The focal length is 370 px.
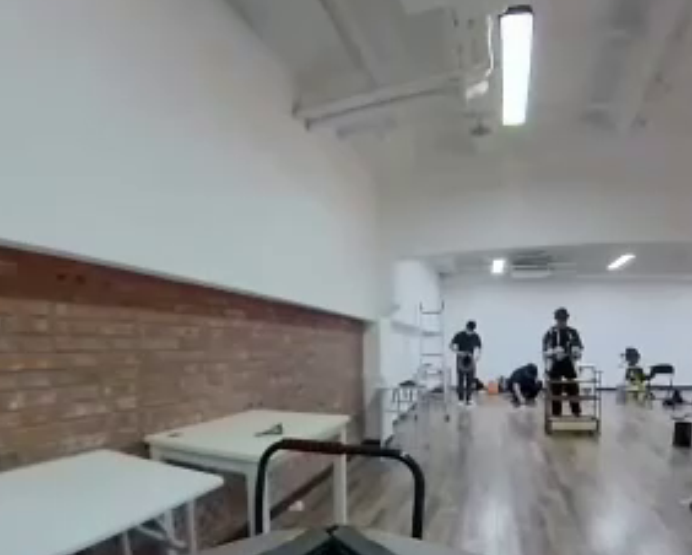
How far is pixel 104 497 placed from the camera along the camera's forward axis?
0.699m

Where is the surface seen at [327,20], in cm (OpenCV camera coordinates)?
(-10.1, -165.3, 222.3)

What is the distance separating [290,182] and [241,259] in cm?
79.6

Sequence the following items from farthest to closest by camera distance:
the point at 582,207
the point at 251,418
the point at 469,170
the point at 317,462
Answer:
the point at 469,170 > the point at 582,207 > the point at 317,462 > the point at 251,418

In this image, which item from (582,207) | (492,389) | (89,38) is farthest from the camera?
(492,389)

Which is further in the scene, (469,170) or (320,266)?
(469,170)

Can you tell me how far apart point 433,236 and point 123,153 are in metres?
3.218

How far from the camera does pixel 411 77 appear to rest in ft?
9.714

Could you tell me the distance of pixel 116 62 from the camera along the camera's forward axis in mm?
1216

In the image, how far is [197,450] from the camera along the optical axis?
3.849 feet

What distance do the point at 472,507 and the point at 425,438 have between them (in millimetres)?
1948

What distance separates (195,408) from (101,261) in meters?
0.822

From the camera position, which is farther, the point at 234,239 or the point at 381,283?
the point at 381,283

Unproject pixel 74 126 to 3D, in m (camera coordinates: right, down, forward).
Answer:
(-0.877, -0.537, 1.049)

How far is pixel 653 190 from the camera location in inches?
123.98

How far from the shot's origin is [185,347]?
159.1 centimetres

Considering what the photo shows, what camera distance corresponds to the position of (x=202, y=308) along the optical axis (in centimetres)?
173.7

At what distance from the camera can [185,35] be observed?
5.203 feet

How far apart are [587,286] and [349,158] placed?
4.184m

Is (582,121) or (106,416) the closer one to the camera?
(106,416)

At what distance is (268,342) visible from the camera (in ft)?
7.378

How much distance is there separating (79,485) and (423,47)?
3.217 meters

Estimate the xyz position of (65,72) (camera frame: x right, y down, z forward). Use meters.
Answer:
(-0.910, -0.728, 1.013)
